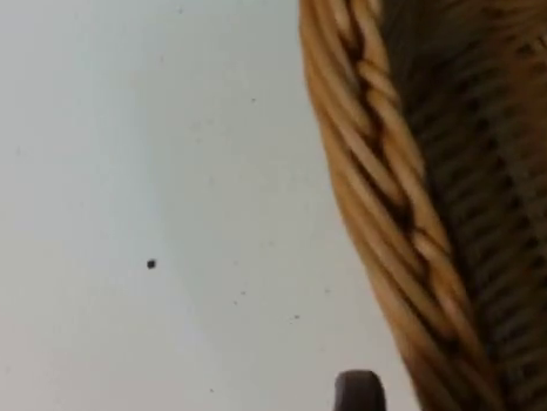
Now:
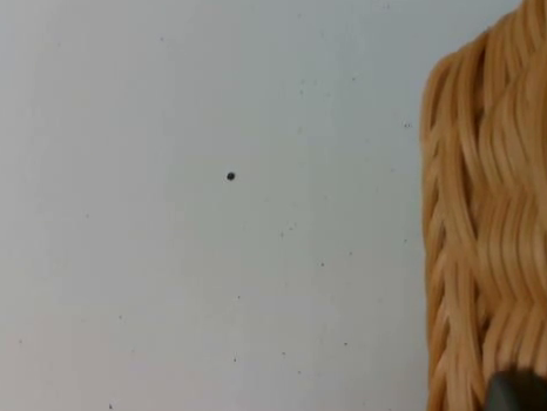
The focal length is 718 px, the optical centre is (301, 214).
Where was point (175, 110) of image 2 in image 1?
[64, 218]
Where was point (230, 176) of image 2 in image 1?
[151, 264]
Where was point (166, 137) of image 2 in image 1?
[64, 251]
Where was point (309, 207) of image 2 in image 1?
[255, 261]
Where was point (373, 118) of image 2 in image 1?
[294, 131]
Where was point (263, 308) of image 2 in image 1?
[242, 393]
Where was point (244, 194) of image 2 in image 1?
[174, 277]
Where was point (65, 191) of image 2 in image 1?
out of view
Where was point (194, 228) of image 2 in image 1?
[131, 336]
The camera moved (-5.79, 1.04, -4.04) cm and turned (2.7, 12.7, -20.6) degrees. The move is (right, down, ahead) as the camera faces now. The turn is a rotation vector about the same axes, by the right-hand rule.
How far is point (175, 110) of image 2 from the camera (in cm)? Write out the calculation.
Same point in image 1: (64, 218)
Lens distortion: small
Corrected for the turn = (64, 218) rotated by (-2.7, -12.7, 20.6) degrees = (-116, 131)
Disparity in x = -116 - 175 = -291 px
Pixels from centre = -116 - 301 = -417 px
Depth = (focal length * move right - pixels from centre * move ahead) / disparity = (718 * (-5.79) - (-417) * (-4.04)) / (-291) = (-4157.22 - 1684.68) / (-291) = -5841.9 / (-291) = 20.1 cm
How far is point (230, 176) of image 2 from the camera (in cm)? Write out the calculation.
Same point in image 1: (151, 264)
Lens distortion: small
Corrected for the turn = (151, 264) rotated by (-2.7, -12.7, 20.6) degrees = (-39, 212)
Disparity in x = -39 - 230 = -269 px
Pixels from centre = -39 - 301 = -340 px
Depth = (focal length * move right - pixels from centre * move ahead) / disparity = (718 * (-5.79) - (-340) * (-4.04)) / (-269) = (-4157.22 - 1373.6) / (-269) = -5530.82 / (-269) = 20.6 cm
